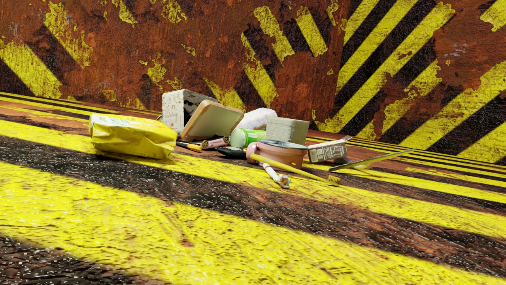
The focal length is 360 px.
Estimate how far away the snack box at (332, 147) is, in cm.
104.4
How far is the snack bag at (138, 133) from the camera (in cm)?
76.7
